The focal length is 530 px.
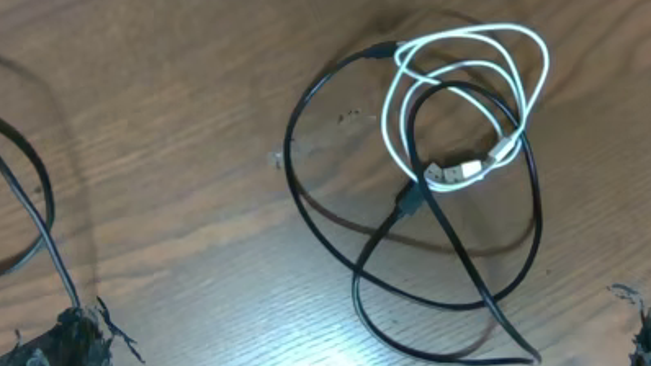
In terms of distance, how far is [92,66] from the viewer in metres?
0.38

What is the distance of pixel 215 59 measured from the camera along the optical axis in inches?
14.67

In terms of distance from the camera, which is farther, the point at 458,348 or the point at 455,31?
the point at 458,348

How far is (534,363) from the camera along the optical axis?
1.279 feet

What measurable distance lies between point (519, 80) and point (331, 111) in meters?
0.13

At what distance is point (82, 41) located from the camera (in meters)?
0.37

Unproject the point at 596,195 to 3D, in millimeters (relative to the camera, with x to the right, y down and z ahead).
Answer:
(198, 9, 375)

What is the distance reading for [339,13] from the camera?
0.37 metres

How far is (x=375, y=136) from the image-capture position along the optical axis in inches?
14.77

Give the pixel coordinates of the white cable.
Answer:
[542,59]

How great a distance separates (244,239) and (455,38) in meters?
0.21

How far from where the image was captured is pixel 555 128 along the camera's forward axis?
0.37m

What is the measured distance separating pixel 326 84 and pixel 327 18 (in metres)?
0.04

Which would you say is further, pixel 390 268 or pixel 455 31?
pixel 390 268

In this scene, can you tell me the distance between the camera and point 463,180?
36.9 cm

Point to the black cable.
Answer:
(409, 200)

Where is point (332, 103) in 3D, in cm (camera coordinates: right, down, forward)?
(0.6, -5.6, 37.4)

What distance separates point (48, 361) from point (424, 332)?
0.34 metres
